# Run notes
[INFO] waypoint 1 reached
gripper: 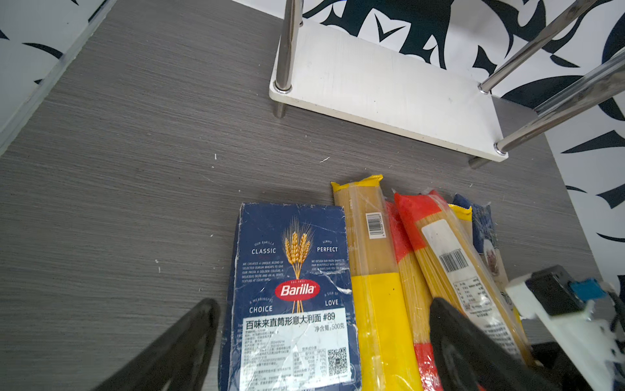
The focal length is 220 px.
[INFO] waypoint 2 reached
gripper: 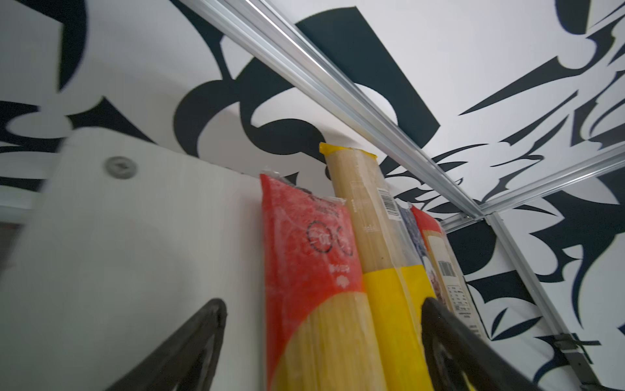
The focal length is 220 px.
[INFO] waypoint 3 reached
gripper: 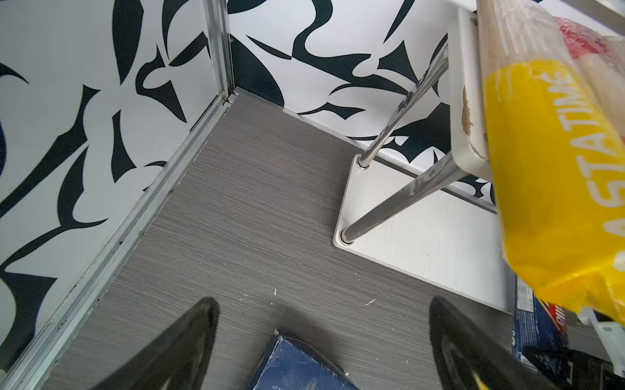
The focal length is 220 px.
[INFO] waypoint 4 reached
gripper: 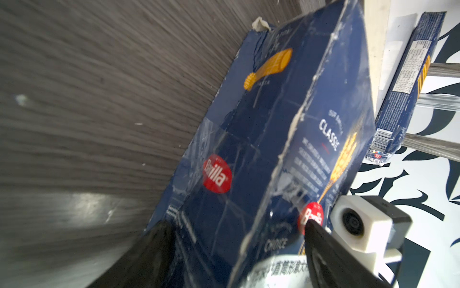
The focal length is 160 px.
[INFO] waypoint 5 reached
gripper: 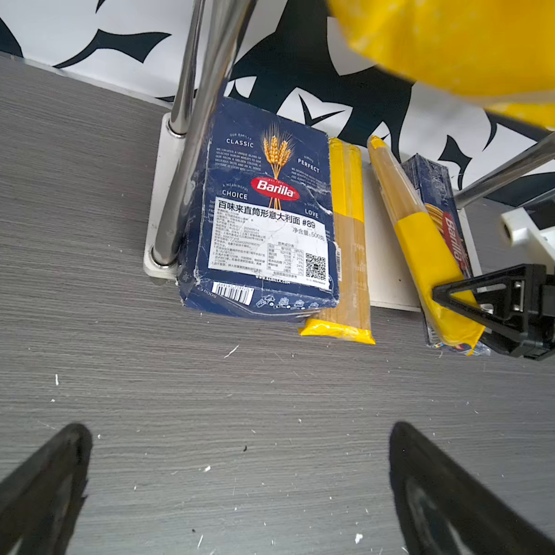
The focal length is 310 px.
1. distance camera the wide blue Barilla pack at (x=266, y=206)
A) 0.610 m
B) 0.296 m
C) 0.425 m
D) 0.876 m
B
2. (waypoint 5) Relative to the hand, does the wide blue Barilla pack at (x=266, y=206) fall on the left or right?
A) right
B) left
A
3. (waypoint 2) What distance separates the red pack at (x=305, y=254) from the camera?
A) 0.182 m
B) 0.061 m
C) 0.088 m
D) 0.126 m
D
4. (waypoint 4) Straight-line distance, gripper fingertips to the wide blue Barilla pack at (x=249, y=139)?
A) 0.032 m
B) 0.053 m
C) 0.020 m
B
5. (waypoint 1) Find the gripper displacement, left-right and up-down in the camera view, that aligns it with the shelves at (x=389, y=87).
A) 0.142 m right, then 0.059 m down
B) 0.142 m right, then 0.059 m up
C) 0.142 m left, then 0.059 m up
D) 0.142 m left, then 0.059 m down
B
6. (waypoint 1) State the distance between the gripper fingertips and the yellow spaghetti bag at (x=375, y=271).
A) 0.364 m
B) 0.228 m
B
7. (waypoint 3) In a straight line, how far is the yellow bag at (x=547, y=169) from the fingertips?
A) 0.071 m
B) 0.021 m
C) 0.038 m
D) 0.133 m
D
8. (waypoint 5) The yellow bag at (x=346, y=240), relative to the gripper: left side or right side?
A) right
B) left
A
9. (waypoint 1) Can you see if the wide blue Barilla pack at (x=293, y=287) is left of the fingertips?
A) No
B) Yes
B
